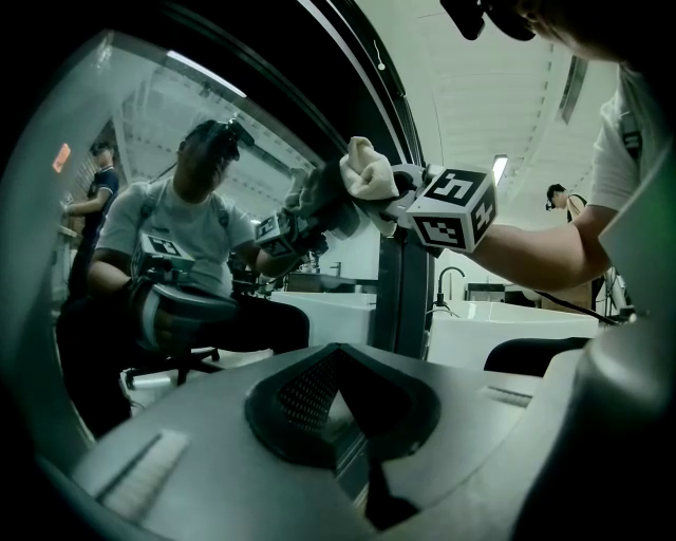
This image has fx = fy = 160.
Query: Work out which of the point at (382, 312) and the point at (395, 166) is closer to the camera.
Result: the point at (395, 166)
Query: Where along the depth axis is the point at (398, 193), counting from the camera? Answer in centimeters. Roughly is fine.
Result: around 20 centimetres
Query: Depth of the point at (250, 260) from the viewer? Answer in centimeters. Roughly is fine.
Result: around 50 centimetres
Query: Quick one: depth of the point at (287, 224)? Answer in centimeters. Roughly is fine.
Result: around 28 centimetres
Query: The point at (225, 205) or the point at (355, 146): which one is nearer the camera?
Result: the point at (355, 146)
